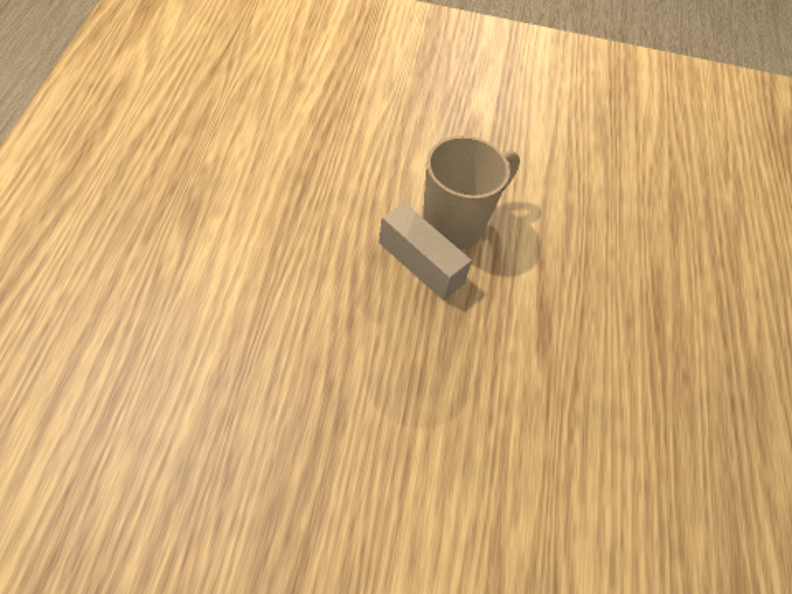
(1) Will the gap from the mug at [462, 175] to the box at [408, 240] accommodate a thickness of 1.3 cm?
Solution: Nope.
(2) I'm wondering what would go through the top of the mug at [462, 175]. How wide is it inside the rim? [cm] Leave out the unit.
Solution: 6.9
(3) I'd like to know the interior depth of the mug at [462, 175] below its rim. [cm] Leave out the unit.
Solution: 8.0
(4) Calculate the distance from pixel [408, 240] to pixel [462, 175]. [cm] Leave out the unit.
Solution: 9.9
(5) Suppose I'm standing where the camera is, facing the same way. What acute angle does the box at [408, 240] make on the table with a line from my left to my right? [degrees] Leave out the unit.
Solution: 46
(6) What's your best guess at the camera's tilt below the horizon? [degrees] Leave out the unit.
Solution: 57
